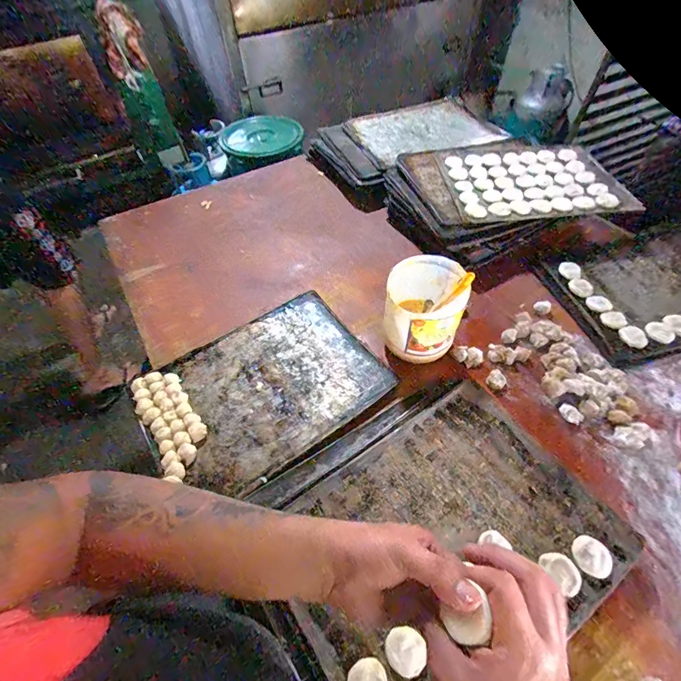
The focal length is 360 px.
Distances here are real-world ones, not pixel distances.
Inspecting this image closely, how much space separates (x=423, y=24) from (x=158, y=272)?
2.176m

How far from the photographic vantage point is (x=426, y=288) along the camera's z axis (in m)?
0.725

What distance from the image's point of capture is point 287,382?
73.7 centimetres

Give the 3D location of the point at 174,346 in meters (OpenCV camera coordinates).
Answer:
(-0.426, 0.016, 0.928)

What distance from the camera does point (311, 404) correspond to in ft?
2.293

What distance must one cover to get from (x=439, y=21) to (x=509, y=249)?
2.082m

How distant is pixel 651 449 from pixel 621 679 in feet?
1.126

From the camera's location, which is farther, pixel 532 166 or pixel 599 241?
pixel 532 166

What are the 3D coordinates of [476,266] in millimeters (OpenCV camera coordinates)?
(333, -181, 886)

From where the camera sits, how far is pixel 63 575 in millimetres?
275

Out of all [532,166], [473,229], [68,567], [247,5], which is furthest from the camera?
[247,5]

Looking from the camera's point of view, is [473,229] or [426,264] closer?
[426,264]

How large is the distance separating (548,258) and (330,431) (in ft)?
2.200

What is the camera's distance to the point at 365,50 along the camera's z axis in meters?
1.877

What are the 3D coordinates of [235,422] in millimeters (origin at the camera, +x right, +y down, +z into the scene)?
(-200, 156, 687)

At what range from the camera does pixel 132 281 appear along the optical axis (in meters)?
0.905

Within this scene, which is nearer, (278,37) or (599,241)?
(599,241)

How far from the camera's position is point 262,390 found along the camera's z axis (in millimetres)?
729

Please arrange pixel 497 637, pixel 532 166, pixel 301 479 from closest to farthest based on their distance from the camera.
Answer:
pixel 497 637 → pixel 301 479 → pixel 532 166

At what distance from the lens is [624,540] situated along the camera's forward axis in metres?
0.516

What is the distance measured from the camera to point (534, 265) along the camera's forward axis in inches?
34.59

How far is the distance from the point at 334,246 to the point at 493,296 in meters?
0.449

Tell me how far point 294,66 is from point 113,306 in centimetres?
194.1
